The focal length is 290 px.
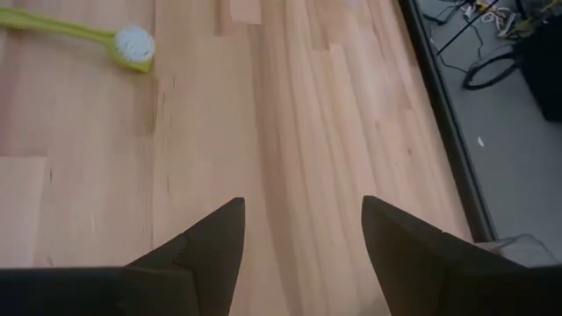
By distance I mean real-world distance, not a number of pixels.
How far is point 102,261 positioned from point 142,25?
0.26 m

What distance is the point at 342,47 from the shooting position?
41.5 centimetres

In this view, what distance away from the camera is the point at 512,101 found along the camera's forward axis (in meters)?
1.87

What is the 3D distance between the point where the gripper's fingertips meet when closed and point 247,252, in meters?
0.20

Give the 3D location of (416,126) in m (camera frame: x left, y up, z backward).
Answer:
(-0.198, 0.047, -0.407)

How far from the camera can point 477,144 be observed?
164.6cm

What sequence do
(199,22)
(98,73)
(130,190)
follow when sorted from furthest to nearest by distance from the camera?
(199,22), (98,73), (130,190)

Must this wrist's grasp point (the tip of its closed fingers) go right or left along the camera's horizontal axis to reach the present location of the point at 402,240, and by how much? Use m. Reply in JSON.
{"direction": "right", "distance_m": 0.023}

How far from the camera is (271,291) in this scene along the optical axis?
0.28 metres

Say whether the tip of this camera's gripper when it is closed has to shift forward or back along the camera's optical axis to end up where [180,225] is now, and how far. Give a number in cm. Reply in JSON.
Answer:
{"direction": "forward", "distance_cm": 16.6}

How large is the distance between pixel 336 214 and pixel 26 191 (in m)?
0.30

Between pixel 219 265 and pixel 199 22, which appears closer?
pixel 219 265

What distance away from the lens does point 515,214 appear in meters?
1.56

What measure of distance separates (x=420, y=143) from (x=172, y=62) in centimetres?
34.2

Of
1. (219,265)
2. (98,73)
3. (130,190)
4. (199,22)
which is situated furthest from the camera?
(199,22)

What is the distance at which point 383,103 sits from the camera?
40.3cm

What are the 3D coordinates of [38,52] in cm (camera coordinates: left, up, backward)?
(24.7, 11.1, -29.0)

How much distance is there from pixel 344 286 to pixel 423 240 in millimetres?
262

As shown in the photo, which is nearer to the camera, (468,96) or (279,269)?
(279,269)

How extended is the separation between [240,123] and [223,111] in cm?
2.3

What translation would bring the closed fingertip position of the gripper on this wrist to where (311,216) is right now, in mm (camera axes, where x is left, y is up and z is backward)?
(-26, -45, -208)

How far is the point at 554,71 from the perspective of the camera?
183.4cm

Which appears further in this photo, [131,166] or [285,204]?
[285,204]

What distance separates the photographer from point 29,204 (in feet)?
0.81

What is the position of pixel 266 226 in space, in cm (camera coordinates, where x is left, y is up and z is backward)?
(1.3, -7.0, -29.9)

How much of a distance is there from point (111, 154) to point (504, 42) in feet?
8.83

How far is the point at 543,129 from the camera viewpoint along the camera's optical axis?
186.7cm
